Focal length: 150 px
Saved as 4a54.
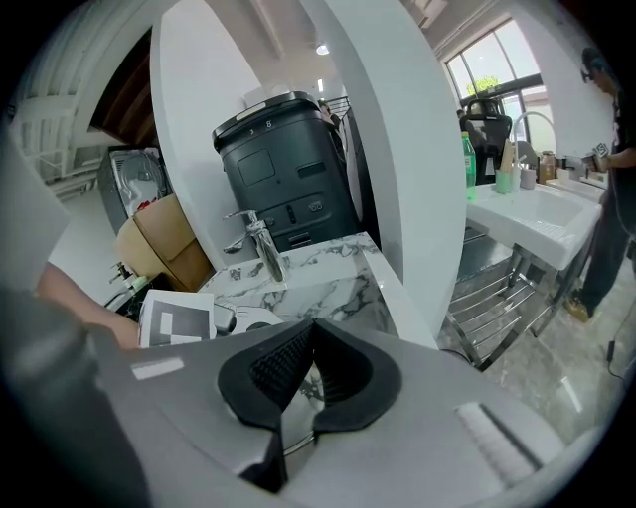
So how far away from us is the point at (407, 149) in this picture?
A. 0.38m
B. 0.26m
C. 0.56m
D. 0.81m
B
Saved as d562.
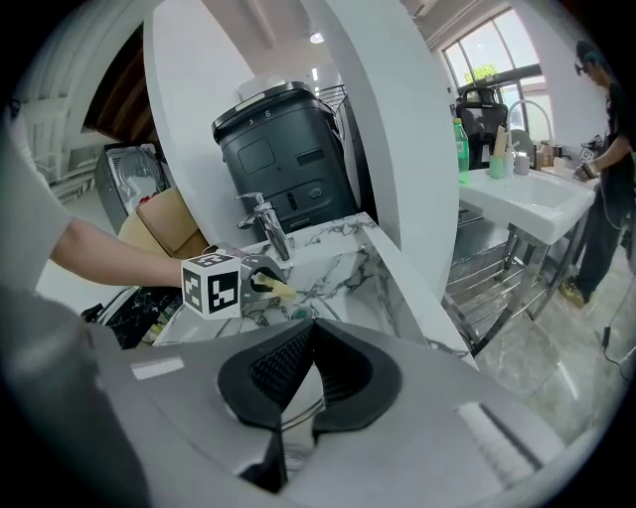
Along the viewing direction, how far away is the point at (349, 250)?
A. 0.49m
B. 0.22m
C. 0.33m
C
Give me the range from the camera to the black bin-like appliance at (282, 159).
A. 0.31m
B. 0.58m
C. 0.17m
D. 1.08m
B
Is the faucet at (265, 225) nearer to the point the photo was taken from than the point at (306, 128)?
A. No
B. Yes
B
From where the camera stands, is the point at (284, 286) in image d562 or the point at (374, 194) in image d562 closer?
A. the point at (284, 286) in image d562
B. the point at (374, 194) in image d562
A
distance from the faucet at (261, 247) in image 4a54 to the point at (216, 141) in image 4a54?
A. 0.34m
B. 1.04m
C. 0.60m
C
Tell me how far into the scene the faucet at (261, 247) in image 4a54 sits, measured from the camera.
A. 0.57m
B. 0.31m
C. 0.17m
B
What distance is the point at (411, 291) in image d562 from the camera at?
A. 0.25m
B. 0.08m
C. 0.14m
C
